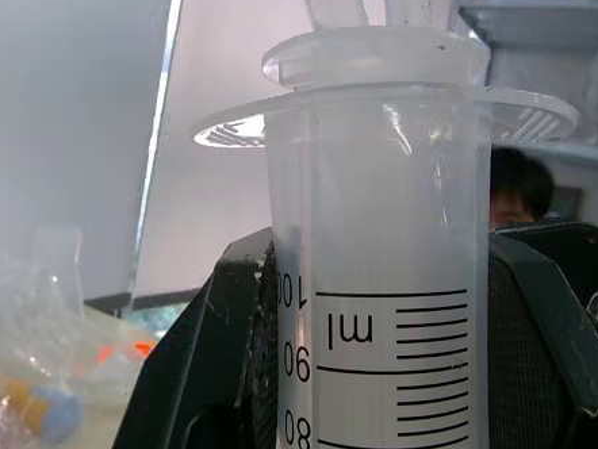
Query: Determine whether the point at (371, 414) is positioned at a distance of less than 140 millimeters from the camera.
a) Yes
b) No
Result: a) Yes
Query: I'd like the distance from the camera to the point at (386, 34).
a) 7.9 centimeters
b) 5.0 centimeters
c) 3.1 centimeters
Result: a) 7.9 centimeters
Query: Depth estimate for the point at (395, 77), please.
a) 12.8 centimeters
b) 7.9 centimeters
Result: b) 7.9 centimeters
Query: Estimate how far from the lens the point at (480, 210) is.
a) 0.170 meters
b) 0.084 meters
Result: b) 0.084 meters
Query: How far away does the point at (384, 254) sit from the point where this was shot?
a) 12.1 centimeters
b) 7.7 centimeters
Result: b) 7.7 centimeters
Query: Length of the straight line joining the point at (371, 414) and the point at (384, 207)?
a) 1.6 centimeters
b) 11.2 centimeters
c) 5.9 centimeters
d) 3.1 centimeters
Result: d) 3.1 centimeters
